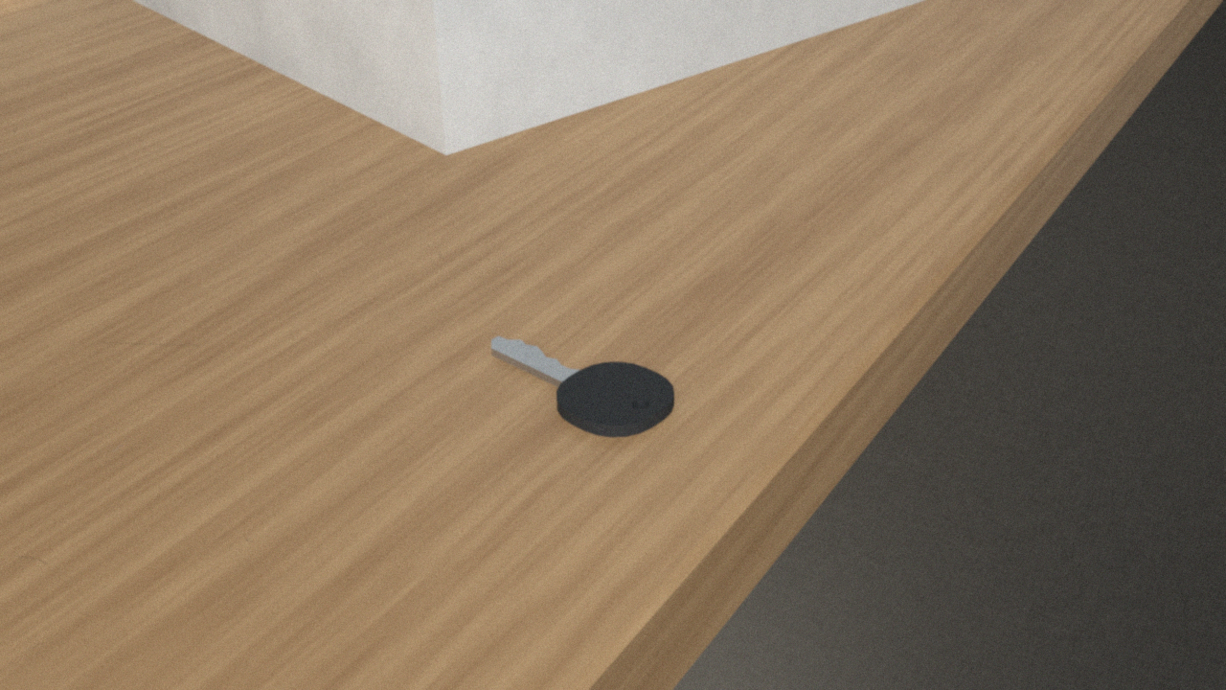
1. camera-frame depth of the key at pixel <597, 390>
Maybe 31.1 cm.
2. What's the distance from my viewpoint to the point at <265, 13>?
Roughly 50.7 cm from the viewpoint.
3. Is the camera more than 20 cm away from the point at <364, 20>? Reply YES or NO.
YES
